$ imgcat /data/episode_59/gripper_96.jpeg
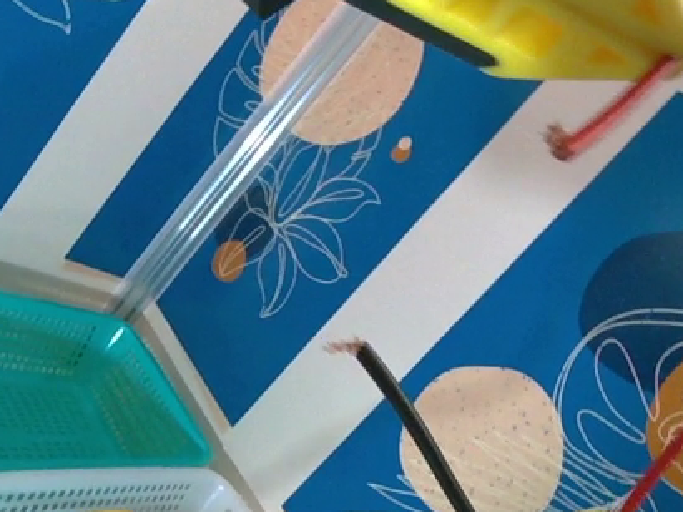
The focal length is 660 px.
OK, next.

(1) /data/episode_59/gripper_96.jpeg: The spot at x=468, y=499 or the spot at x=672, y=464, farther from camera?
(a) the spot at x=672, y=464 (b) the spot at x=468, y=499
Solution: (b) the spot at x=468, y=499
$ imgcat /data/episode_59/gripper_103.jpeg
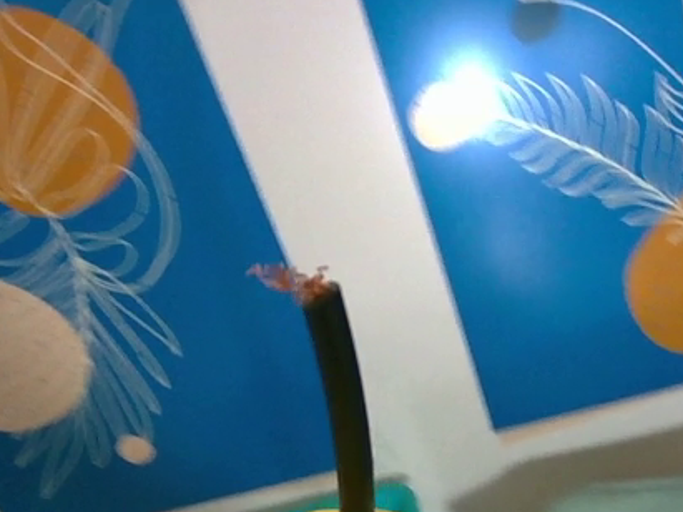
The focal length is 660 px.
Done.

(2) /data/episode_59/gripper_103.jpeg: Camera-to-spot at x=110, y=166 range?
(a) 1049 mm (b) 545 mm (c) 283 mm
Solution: (b) 545 mm
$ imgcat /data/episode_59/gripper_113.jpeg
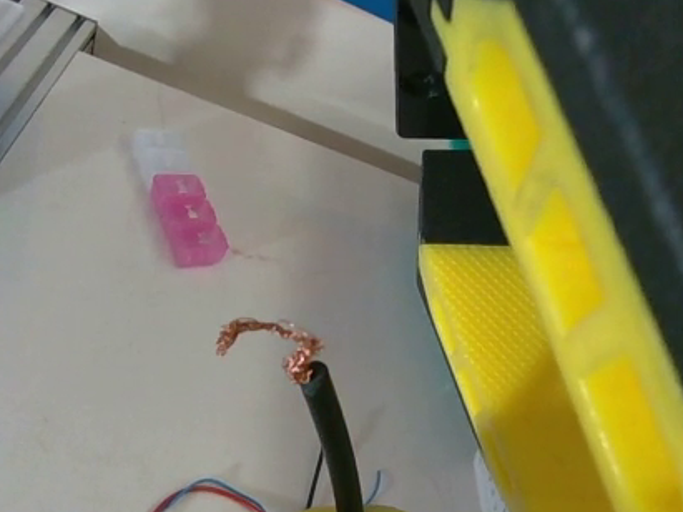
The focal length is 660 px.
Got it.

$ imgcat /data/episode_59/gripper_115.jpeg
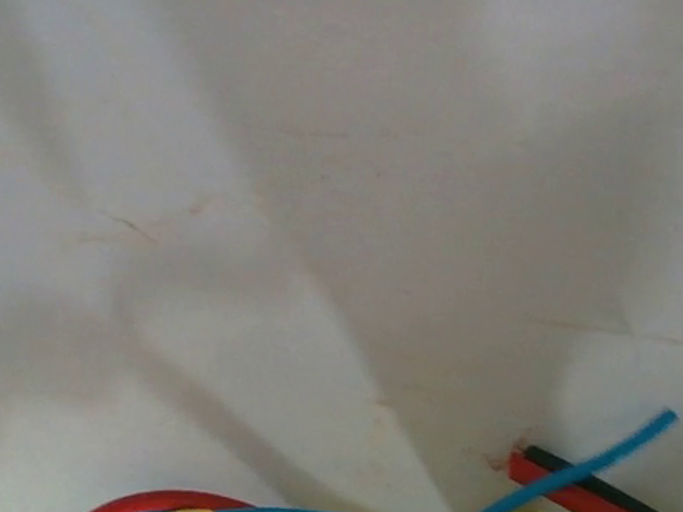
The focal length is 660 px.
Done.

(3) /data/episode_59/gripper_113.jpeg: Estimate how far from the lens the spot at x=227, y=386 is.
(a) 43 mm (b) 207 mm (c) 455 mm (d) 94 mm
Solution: (c) 455 mm
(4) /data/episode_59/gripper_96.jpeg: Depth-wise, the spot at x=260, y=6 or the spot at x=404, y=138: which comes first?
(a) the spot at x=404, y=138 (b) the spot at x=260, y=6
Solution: (b) the spot at x=260, y=6
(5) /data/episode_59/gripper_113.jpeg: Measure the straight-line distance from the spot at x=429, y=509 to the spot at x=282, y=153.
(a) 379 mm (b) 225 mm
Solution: (a) 379 mm
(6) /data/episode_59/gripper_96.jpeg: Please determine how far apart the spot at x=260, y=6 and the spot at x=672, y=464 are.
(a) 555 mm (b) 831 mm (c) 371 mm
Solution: (a) 555 mm
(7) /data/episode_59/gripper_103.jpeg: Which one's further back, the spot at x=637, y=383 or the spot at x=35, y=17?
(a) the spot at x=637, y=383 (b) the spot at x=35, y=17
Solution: (a) the spot at x=637, y=383
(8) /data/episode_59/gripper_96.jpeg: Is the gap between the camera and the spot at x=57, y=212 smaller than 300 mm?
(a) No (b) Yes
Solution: (a) No
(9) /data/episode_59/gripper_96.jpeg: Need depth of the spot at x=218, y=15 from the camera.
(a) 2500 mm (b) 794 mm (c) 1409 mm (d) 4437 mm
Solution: (b) 794 mm
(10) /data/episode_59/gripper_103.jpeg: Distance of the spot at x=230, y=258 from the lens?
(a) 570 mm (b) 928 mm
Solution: (a) 570 mm
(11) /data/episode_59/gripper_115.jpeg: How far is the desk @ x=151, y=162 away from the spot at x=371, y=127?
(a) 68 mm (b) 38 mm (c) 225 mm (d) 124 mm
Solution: (b) 38 mm
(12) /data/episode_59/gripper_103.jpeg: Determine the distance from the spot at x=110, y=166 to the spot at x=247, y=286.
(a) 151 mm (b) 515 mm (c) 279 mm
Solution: (a) 151 mm
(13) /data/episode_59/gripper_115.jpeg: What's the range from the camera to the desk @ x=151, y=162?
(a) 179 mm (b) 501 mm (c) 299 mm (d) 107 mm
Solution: (d) 107 mm
